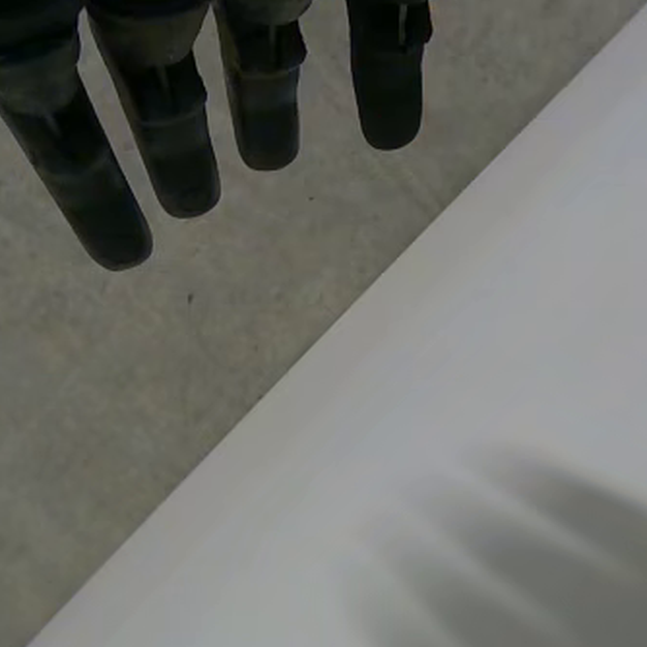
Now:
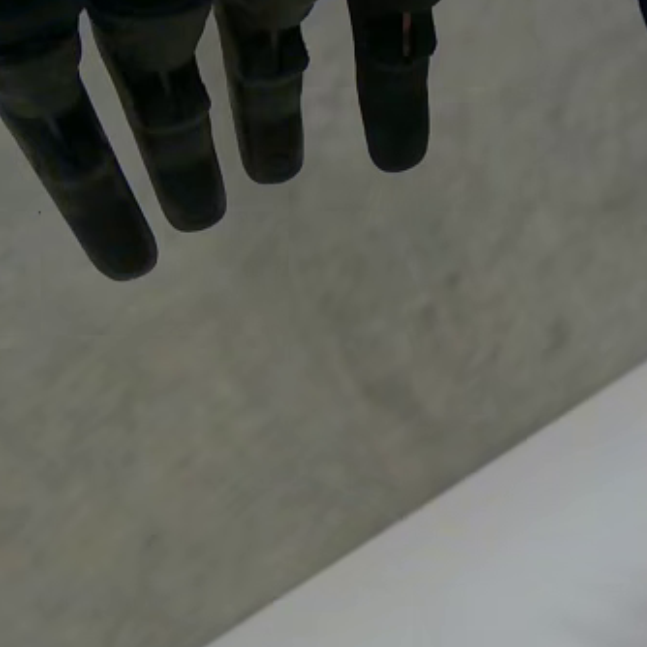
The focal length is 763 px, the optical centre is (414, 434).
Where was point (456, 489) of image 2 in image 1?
[479, 176]
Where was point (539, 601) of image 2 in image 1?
[598, 209]
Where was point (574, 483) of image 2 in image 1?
[603, 116]
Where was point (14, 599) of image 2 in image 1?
[81, 377]
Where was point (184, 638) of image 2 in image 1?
[252, 382]
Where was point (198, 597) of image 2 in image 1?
[254, 340]
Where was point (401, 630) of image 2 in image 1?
[465, 288]
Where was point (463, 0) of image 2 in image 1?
out of view
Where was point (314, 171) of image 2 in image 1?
out of view
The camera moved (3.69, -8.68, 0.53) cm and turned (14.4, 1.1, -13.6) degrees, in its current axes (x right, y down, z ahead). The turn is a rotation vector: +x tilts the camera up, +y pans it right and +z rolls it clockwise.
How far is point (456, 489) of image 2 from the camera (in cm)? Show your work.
Same point in image 1: (479, 176)
Lens distortion: small
With the camera's turn undone = (479, 176) rotated by (-14.4, -1.1, 13.6) degrees = (495, 395)
Shift in y = 395 - 489 = -94 px
Pixels from centre = 395 - 434 = -39 px
Depth = (focal length · move down - pixels from centre · move ahead) / shift = (763 · (-8.68) - (-39) · 0.53) / (-94) = (-6622.84 - (-20.67)) / (-94) = -6602.17 / (-94) = 70.2 cm
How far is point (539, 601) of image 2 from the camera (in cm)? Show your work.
Same point in image 1: (598, 209)
Lens distortion: small
With the camera's turn undone = (598, 209) rotated by (-14.4, -1.1, 13.6) degrees = (600, 451)
Shift in y = 451 - 601 = -150 px
Pixels from centre = 451 - 434 = 17 px
Depth = (focal length · move down - pixels from centre · move ahead) / shift = (763 · (-8.68) - 17 · 0.53) / (-150) = (-6622.84 - 9.01) / (-150) = -6631.85 / (-150) = 44.2 cm
